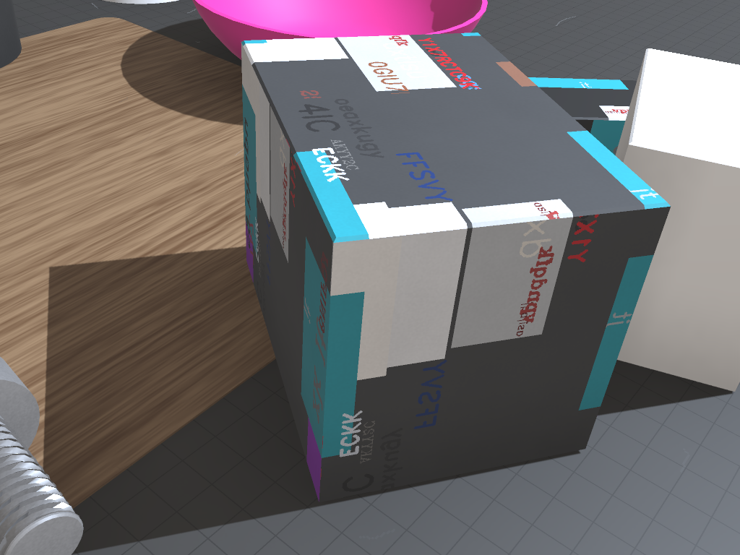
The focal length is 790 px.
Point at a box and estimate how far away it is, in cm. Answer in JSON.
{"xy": [699, 222], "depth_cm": 24.4}
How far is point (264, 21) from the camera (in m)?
0.497
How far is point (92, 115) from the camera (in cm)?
40.6
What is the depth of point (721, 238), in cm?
24.4
